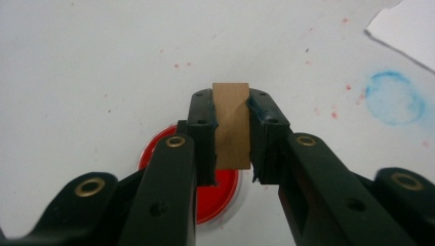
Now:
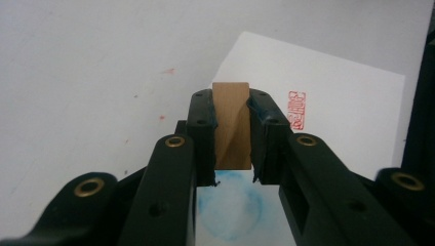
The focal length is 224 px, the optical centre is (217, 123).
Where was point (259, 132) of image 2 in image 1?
on the gripper
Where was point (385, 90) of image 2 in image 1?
out of view
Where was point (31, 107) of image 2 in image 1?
out of view
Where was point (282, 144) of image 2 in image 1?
on the gripper
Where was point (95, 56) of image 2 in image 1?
out of view
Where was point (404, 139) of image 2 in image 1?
out of view
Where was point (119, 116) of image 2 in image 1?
[307, 9]
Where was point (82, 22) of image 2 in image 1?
out of view
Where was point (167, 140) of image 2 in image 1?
on the gripper
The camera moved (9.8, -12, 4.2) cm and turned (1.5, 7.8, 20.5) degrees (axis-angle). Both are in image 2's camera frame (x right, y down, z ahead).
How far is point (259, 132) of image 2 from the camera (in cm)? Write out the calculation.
In image 1: it moves with the camera, so can't triangulate
Depth ≈ 8.8 cm
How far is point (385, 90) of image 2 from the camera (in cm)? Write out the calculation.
In image 1: out of view, so can't triangulate
Depth ≈ 18.0 cm
